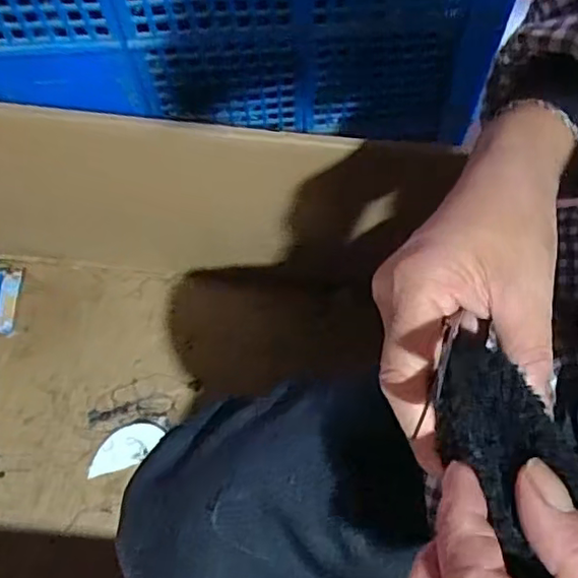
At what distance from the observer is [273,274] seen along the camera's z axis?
76.4cm

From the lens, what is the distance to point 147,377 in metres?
0.770

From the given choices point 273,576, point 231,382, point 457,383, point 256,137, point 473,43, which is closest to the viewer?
point 457,383

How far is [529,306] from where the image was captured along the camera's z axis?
0.753 ft

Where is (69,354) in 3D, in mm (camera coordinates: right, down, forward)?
(-258, 78, 786)

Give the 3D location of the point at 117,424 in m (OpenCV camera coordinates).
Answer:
(-0.194, 0.156, 0.749)

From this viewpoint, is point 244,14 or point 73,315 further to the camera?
point 73,315

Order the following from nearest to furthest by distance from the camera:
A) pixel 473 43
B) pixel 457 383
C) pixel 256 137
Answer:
pixel 457 383
pixel 256 137
pixel 473 43

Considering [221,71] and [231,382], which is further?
[231,382]

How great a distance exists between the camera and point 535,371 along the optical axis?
0.728ft

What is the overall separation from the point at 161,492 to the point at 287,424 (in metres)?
0.068

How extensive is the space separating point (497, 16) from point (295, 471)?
0.487m

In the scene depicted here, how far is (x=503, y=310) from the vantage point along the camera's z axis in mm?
230

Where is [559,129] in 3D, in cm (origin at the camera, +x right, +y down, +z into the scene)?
(11.8, -7.0, 26.1)

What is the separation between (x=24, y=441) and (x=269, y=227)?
365 mm

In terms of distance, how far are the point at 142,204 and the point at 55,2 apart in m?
0.262

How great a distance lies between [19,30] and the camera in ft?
1.895

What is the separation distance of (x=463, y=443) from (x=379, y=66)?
0.523m

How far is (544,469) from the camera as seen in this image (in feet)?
0.582

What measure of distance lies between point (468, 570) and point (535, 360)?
9.1 cm

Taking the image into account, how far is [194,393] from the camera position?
0.771 m

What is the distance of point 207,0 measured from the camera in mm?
558
